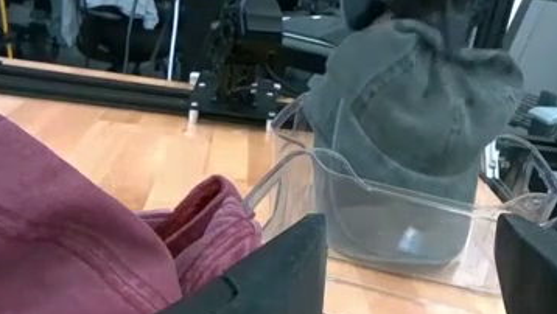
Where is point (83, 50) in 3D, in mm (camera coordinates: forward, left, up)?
(2984, 1051, 590)

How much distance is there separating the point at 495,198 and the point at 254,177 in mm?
314

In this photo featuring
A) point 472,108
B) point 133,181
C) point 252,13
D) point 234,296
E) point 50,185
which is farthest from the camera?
point 252,13

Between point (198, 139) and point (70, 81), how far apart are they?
0.770 feet

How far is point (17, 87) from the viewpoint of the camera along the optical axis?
28.82 inches

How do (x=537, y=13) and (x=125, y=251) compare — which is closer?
(x=125, y=251)

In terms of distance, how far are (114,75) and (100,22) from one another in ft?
7.05

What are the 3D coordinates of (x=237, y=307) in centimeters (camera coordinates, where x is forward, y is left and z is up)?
(6.6, 0.5, -1.9)

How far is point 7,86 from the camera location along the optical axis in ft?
2.40

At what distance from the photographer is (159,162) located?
600 millimetres

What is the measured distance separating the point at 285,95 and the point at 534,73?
1546 mm

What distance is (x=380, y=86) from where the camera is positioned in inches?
15.22

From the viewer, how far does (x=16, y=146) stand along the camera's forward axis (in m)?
0.23

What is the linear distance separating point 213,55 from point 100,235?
0.56 m

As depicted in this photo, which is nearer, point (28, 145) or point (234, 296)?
point (234, 296)

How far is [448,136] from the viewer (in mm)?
386

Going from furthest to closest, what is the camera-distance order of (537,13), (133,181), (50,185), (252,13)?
1. (537,13)
2. (252,13)
3. (133,181)
4. (50,185)

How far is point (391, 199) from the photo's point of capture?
0.40m

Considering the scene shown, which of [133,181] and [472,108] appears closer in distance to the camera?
[472,108]

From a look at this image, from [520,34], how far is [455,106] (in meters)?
1.85

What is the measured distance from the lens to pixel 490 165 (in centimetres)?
70.5

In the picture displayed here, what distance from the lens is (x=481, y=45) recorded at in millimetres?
739

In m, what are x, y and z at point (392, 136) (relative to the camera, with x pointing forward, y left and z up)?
(0.393, -0.092, 0.017)
